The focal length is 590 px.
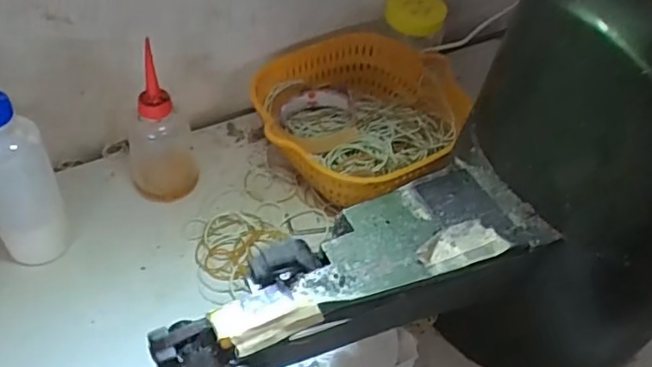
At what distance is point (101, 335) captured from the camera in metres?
0.500

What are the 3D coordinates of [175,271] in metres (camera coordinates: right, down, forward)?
(-0.139, 0.082, 0.544)

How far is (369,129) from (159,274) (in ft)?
0.809

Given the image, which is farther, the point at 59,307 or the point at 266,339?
the point at 59,307

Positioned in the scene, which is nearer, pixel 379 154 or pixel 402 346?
pixel 402 346

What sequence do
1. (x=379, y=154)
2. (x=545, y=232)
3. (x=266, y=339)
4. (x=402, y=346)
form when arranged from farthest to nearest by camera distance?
(x=379, y=154) > (x=402, y=346) > (x=545, y=232) > (x=266, y=339)

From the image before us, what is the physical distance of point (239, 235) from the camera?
0.569 metres

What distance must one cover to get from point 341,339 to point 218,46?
0.378m

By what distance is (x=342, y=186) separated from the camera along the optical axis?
549mm

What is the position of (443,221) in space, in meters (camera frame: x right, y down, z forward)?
(0.076, 0.025, 0.379)

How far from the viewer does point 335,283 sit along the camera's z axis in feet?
1.127

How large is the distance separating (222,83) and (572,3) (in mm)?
406

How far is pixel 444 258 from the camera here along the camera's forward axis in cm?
36.1

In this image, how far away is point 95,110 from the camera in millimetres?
591

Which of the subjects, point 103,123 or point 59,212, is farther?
point 103,123

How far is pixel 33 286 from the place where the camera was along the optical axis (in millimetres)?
520

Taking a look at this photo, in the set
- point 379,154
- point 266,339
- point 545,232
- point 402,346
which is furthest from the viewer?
point 379,154

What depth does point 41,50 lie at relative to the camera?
0.514 m

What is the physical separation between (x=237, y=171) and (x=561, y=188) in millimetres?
350

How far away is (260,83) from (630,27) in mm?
381

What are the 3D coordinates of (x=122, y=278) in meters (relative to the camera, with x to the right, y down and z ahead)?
(-0.184, 0.086, 0.534)

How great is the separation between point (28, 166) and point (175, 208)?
0.529 feet

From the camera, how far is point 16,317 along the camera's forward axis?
50.2 cm
